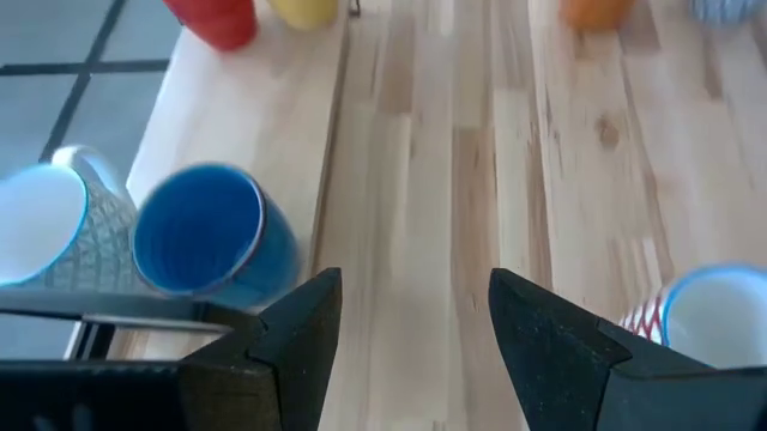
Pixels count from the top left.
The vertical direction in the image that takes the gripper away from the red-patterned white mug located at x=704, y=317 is up.
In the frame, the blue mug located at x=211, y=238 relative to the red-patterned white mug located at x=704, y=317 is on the left.
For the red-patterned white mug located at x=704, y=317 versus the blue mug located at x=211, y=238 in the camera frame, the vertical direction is down.
